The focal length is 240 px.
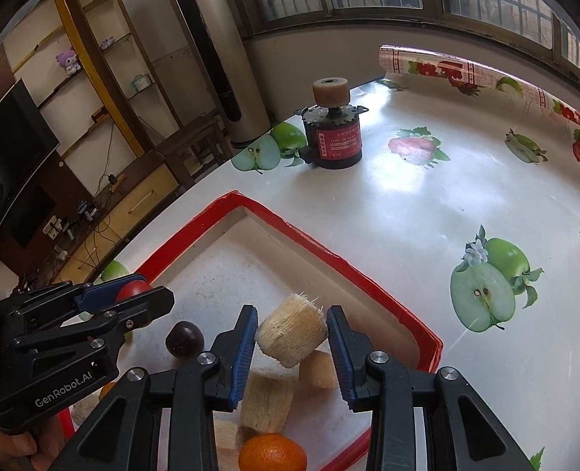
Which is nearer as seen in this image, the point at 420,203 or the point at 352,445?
the point at 352,445

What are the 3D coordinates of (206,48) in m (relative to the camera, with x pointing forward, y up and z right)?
(1.221, 1.283, -0.559)

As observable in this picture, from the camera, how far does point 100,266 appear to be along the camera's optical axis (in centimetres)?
131.1

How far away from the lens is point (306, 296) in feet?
0.541

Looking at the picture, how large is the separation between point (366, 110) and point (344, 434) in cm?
26.7

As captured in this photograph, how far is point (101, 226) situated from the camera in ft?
4.108

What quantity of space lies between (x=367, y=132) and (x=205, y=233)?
23.0 centimetres

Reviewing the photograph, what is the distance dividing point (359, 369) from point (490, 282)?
14.2 centimetres

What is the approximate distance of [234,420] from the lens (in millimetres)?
118

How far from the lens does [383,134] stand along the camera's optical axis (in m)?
0.273

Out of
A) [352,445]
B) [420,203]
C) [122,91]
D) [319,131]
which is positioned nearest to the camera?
[352,445]

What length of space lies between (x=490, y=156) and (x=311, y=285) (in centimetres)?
26.9

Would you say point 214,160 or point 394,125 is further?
point 214,160

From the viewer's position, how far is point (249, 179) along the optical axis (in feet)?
0.851

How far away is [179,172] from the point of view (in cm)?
133.4

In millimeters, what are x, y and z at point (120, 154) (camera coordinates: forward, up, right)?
(1511, 662, -1334)

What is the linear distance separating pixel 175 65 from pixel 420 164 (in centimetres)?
204.8

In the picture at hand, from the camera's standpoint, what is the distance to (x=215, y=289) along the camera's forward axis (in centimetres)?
18.7

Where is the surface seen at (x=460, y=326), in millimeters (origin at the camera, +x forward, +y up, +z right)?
(124, -59, 114)

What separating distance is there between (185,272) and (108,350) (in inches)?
5.33

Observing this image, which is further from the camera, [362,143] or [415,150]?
[362,143]

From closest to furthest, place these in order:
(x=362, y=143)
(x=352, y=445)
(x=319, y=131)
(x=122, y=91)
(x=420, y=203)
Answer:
(x=352, y=445) → (x=420, y=203) → (x=319, y=131) → (x=362, y=143) → (x=122, y=91)

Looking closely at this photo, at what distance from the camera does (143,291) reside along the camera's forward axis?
0.461ft
